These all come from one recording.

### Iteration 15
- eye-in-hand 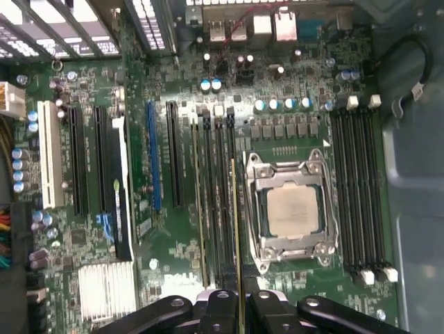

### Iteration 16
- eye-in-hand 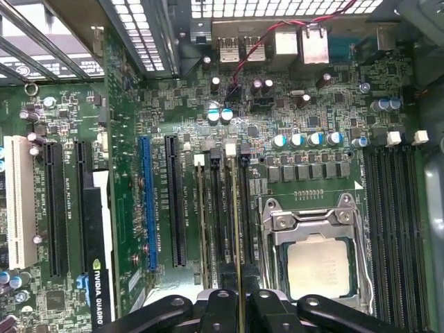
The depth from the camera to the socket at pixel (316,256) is 192 mm.
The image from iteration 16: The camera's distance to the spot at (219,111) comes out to 199 mm.
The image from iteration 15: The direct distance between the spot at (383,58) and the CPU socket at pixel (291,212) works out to 152 mm.
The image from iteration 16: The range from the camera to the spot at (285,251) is 192 mm.
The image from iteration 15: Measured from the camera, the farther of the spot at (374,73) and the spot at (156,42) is the spot at (374,73).
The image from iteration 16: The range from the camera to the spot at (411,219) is 202 mm.
